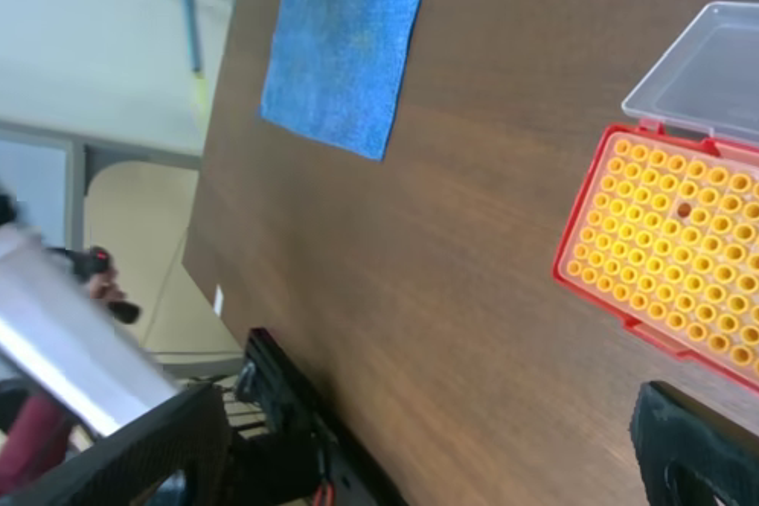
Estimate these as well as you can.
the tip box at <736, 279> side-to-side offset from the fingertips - Right: 12.3 centimetres.
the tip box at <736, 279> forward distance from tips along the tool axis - 9.8 centimetres.
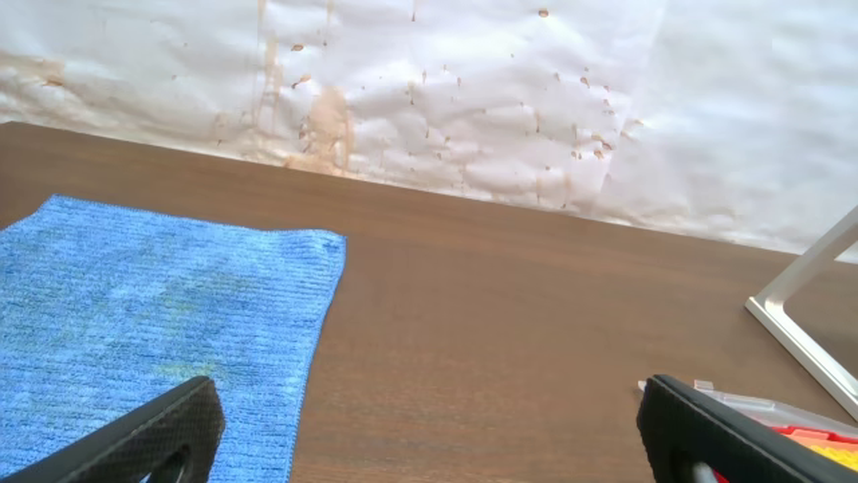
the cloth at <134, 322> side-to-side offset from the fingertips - Left: 22.1 centimetres.
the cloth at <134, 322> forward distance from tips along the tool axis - 17.3 centimetres.
